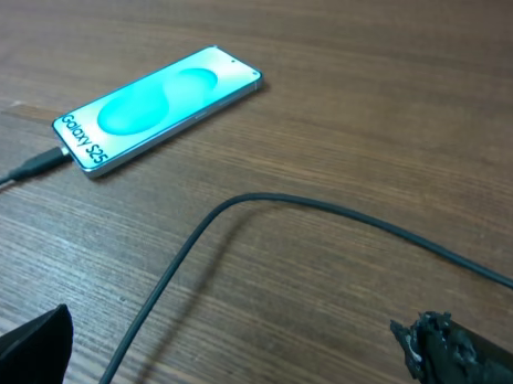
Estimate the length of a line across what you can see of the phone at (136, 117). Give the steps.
True size ≈ 14.3 cm
Edge pixels: (69, 151), (244, 63)
Size in pixels = √((244 − 69)² + (151 − 63)²) = 196 px
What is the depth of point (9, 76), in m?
0.306
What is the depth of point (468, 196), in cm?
19.9
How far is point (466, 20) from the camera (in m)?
0.320
